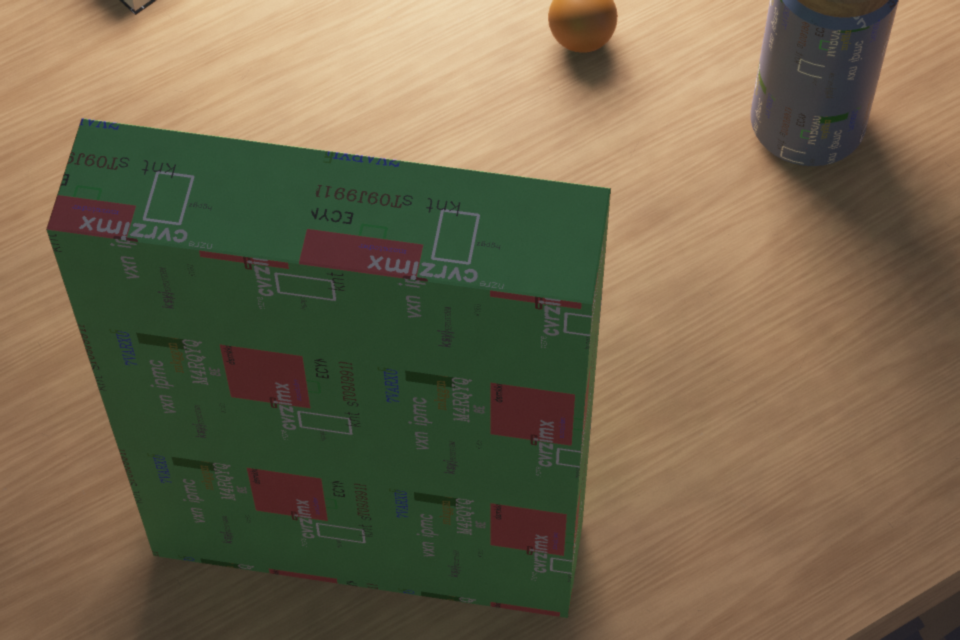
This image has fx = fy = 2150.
Give me the direct distance from the ball @ (582, 23) to the box @ (341, 358). (Unit: centimeters)

40.1 cm.

Check if the ball @ (582, 23) is closer to camera than the box @ (341, 358).

No.

Need the camera-distance difference: point (952, 638) minus point (220, 534). (Unit: centimeters)

77.9 cm.

